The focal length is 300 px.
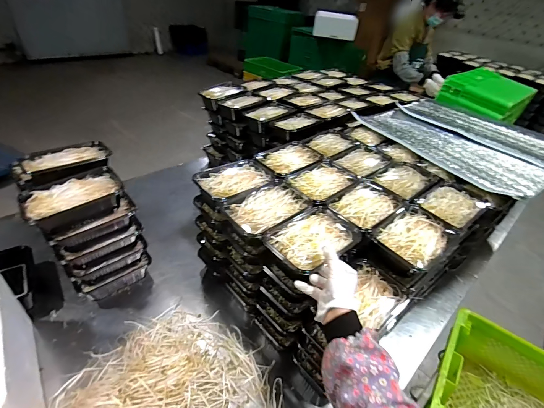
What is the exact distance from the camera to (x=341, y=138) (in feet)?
3.196

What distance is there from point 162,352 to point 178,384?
9.0 cm

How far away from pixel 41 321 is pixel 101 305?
12.4 cm

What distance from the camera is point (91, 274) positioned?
71.8 centimetres

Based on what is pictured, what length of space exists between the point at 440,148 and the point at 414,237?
0.503m

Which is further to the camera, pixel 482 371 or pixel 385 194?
pixel 482 371

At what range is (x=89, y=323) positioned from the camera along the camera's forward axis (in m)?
0.733

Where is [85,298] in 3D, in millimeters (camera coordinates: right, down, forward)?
(-483, 244, 785)

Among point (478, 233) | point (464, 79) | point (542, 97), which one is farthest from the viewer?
point (542, 97)

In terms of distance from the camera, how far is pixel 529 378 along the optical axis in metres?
0.942

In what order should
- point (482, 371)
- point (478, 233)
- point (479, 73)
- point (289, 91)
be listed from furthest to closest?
point (479, 73) > point (289, 91) > point (482, 371) > point (478, 233)

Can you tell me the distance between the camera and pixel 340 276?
484 millimetres

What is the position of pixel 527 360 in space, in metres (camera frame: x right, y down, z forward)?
(0.773, 0.475, 0.916)

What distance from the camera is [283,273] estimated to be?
60.3 cm

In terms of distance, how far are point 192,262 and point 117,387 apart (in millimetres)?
362

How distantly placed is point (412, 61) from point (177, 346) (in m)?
2.334

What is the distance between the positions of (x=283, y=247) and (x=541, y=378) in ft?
3.188

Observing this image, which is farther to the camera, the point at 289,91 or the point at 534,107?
the point at 534,107

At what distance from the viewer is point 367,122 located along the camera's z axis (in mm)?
1098

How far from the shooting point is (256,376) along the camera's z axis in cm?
65.9

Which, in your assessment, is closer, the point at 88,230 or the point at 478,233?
the point at 88,230

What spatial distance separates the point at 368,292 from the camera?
57.1 centimetres

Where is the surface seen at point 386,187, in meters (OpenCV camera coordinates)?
(0.295, -0.043, 0.782)
